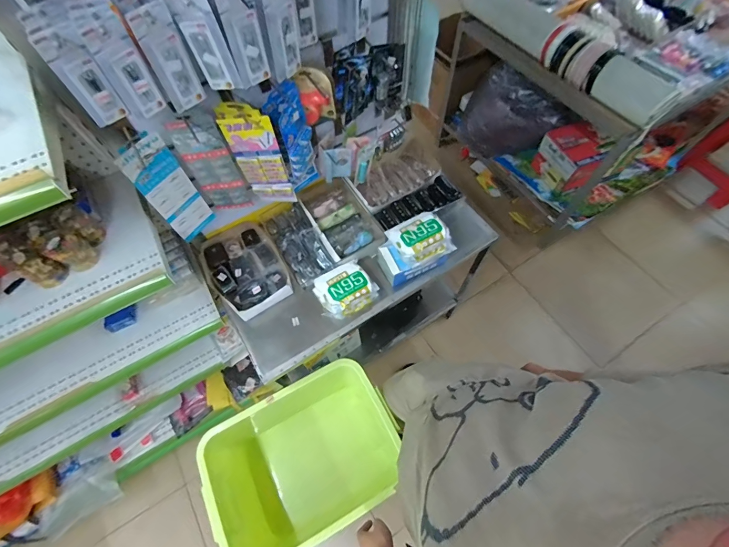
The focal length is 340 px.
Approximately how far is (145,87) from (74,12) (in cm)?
11.0

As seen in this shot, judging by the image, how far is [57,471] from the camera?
4.221 feet

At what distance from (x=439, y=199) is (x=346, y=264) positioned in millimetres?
357

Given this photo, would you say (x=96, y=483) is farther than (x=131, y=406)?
Yes

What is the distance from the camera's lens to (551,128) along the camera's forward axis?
1800 millimetres

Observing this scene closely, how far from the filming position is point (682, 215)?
7.004 ft

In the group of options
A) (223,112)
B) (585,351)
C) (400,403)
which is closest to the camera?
(223,112)

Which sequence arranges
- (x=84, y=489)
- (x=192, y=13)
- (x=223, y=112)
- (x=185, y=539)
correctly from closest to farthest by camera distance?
1. (x=192, y=13)
2. (x=223, y=112)
3. (x=84, y=489)
4. (x=185, y=539)

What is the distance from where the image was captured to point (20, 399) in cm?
88.3

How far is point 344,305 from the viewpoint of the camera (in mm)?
903

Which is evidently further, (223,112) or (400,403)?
(400,403)

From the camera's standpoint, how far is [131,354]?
92.4 centimetres

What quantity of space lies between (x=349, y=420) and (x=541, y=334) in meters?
1.096

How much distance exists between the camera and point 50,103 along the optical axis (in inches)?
22.86

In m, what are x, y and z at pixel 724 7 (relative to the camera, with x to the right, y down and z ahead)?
(1.740, -1.289, 1.628)

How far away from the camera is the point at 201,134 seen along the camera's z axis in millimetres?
701

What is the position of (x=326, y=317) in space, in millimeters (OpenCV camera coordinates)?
(-105, 120, 949)

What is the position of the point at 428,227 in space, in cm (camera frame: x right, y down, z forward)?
(16.9, -12.1, 89.4)

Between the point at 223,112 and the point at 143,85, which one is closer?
the point at 143,85

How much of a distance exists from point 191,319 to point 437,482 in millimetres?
822

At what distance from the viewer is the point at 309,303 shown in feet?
3.157

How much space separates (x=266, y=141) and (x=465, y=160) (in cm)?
187.4

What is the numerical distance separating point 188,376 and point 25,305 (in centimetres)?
63.2
